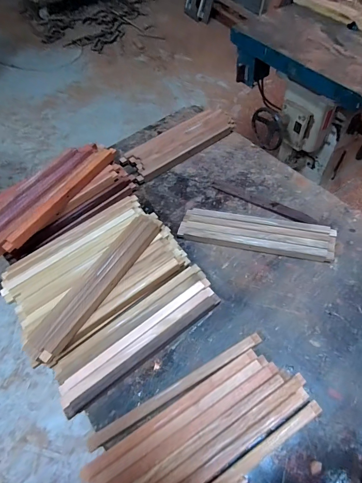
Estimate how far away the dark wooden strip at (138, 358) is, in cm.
59.8
